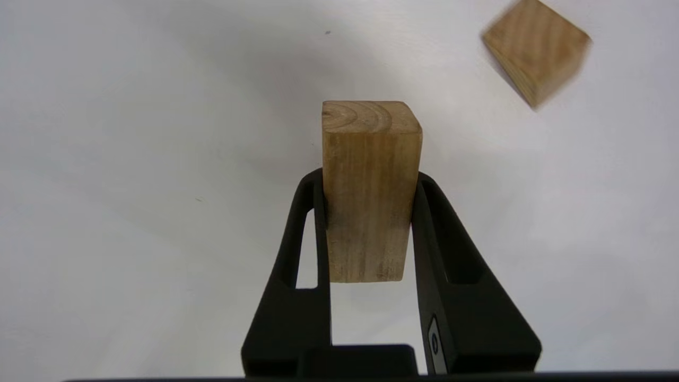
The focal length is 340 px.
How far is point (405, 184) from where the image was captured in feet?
0.349

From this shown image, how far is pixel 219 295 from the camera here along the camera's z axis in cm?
21.3

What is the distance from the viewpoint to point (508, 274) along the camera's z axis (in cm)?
22.0

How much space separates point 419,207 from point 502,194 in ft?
0.365

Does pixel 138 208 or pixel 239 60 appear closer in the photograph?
pixel 239 60

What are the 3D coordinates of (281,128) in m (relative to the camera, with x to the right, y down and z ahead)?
(-0.031, -0.033, 0.167)

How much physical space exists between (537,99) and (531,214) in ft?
0.236

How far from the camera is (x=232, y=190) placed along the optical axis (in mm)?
181

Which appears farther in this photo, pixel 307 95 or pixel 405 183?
pixel 307 95

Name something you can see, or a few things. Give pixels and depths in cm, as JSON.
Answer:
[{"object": "arched block", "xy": [371, 191], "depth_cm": 10.7}]

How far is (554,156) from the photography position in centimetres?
18.4

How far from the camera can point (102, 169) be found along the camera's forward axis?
17.1cm

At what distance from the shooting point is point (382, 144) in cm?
10.0

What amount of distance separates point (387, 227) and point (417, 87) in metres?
0.081

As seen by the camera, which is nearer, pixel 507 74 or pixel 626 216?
pixel 507 74

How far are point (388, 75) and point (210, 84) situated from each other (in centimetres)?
8.2

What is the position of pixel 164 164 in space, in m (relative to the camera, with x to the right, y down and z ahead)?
(-0.091, -0.016, 0.172)

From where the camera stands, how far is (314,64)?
0.509ft
